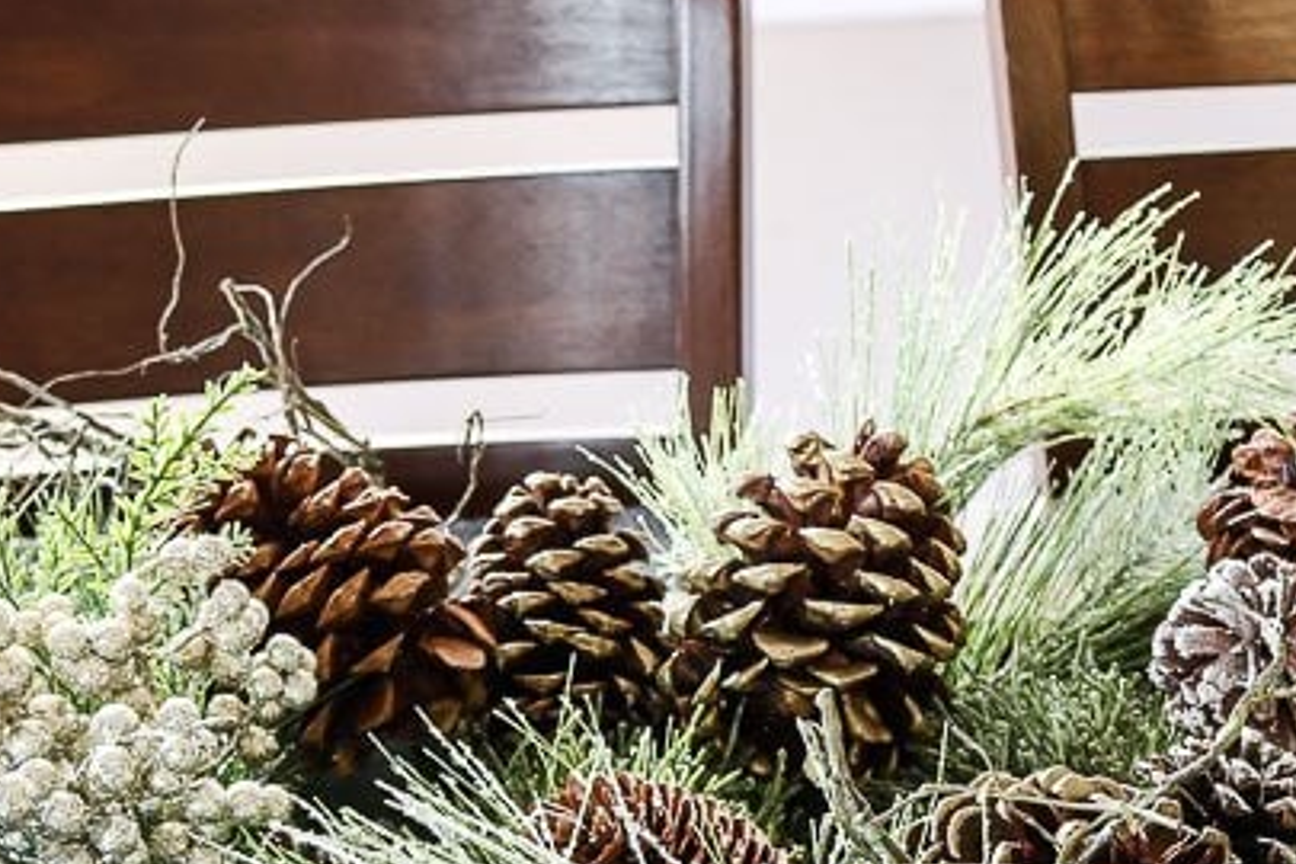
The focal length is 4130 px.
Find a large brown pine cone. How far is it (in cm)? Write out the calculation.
Location: (827, 603)
Opposite edges: (750, 760), (907, 449)
Apparent span = sqrt((907 - 750)**2 + (760 - 449)**2) = 348 px
Physical span ~ 11.2 cm
Distance from the camera = focal length * physical span / apparent span = 4130 * 11.2 / 348 = 132.9 cm
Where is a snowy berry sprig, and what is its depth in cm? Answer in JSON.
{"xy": [62, 715], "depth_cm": 117.3}
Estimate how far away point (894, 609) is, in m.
1.325
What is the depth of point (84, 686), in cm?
120.3
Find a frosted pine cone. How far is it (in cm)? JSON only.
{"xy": [1262, 651], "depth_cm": 127.1}
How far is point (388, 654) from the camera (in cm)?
132.3
